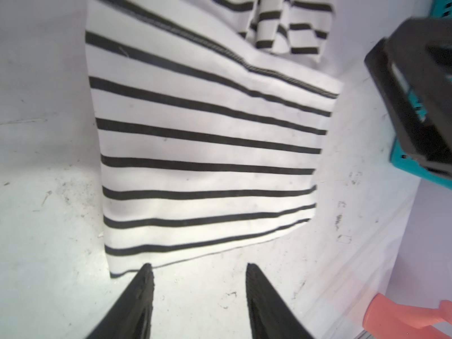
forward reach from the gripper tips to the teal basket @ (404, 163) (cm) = 22.7
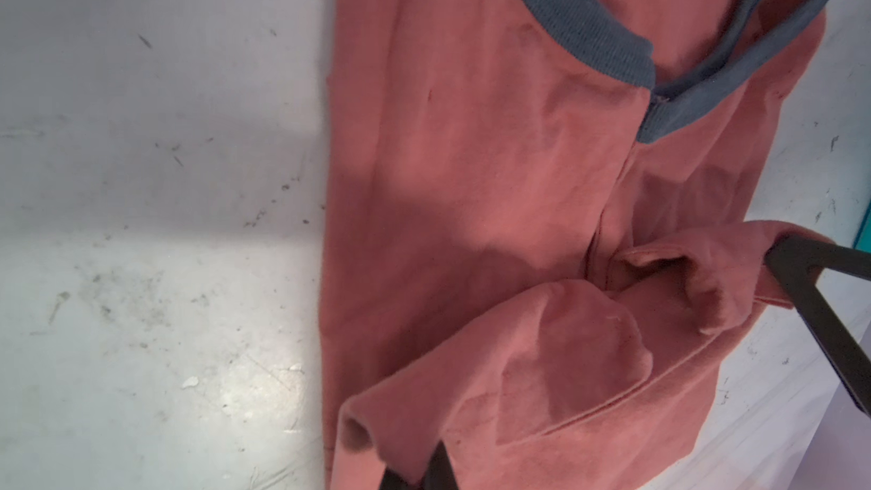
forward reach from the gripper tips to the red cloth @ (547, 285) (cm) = 6.9
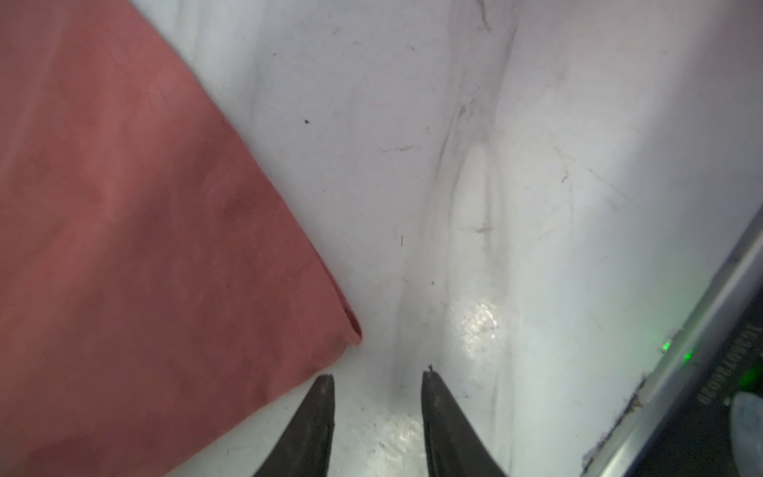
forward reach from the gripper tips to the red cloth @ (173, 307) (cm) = 3.2
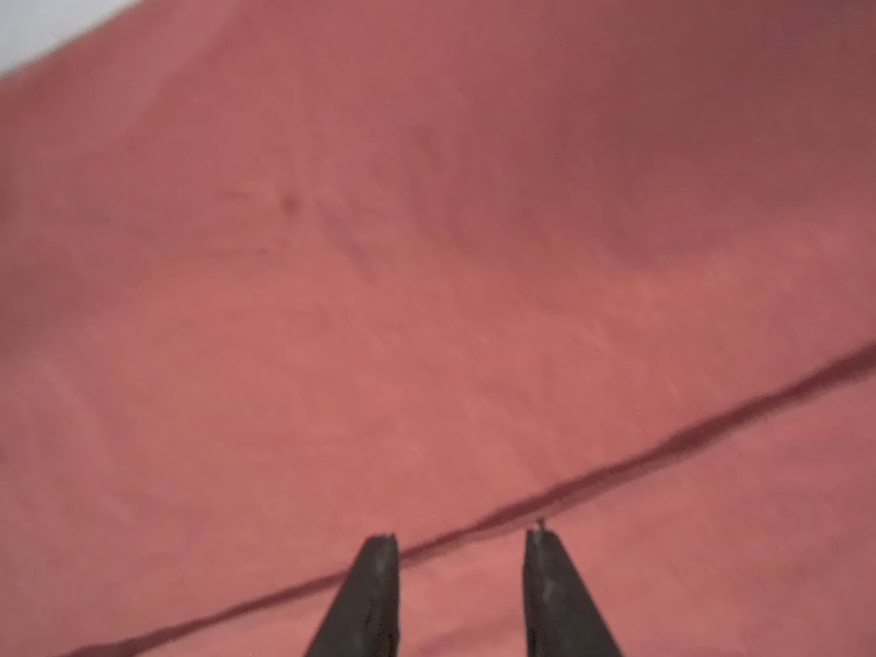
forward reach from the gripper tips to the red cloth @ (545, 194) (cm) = 11.8
